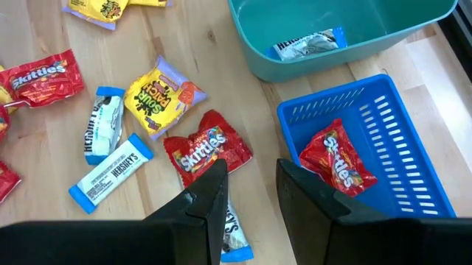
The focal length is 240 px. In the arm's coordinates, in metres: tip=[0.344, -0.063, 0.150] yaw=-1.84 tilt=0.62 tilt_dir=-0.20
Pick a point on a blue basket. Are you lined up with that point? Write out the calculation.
Blue basket: at (399, 140)
Going straight down, the gripper lands at: (252, 186)
Offset right in the image ≈ 0.139 m
Offset up in the image ≈ 0.040 m
Image right, in the arm's axes = (cos(yaw), sin(yaw)) = (cos(-1.84), sin(-1.84)) = (-0.266, -0.964)
Image up, in the arm's axes = (-sin(yaw), cos(yaw)) = (0.964, -0.266)
Move = offset right × image right + offset up × image up = 0.139 × (-0.266, -0.964) + 0.040 × (0.964, -0.266) = (0.002, -0.145) m
New position = tip + move = (0.344, -0.063) + (0.002, -0.145) = (0.346, -0.208) m
Length of the move = √(0.002² + (-0.145)²) = 0.145 m
Lined up (within 0.02 m)? 0.145 ≥ 0.02, so no
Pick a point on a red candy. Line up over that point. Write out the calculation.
Red candy: at (339, 165)
Going straight down, the gripper lands at: (252, 186)
Offset right in the image ≈ 0.090 m
Offset up in the image ≈ 0.020 m
Image right, in the arm's axes = (cos(yaw), sin(yaw)) = (cos(-1.84), sin(-1.84)) = (-0.266, -0.964)
Image up, in the arm's axes = (-sin(yaw), cos(yaw)) = (0.964, -0.266)
Move = offset right × image right + offset up × image up = 0.090 × (-0.266, -0.964) + 0.020 × (0.964, -0.266) = (-0.005, -0.092) m
New position = tip + move = (0.344, -0.063) + (-0.005, -0.092) = (0.339, -0.155) m
Length of the move = √((-0.005)² + (-0.092)²) = 0.092 m
Already lined up (within 0.02 m)? 0.092 ≥ 0.02, so no
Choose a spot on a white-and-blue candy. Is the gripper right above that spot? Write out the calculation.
White-and-blue candy: at (306, 44)
Going straight down, the gripper lands at: (252, 186)
Offset right in the image ≈ 0.062 m
Offset up in the image ≈ 0.152 m
Image right, in the arm's axes = (cos(yaw), sin(yaw)) = (cos(-1.84), sin(-1.84)) = (-0.266, -0.964)
Image up, in the arm's axes = (-sin(yaw), cos(yaw)) = (0.964, -0.266)
Move = offset right × image right + offset up × image up = 0.062 × (-0.266, -0.964) + 0.152 × (0.964, -0.266) = (0.130, -0.100) m
New position = tip + move = (0.344, -0.063) + (0.130, -0.100) = (0.474, -0.163) m
Length of the move = √(0.130² + (-0.100)²) = 0.164 m
Lined up (within 0.02 m)? 0.164 ≥ 0.02, so no
